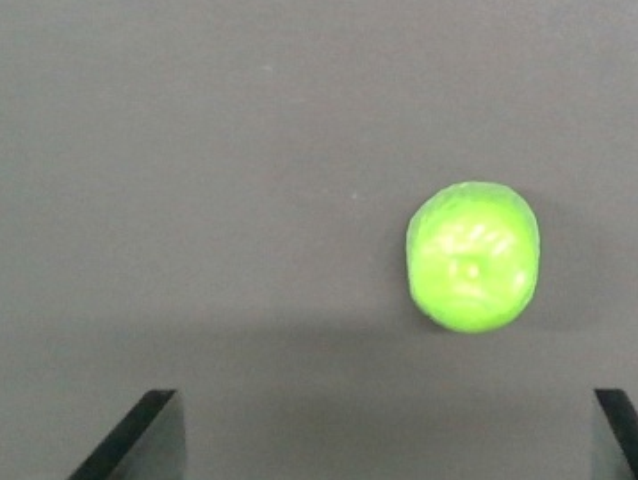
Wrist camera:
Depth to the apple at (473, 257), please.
roughly 12.5 inches
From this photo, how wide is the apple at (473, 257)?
roughly 2.5 inches
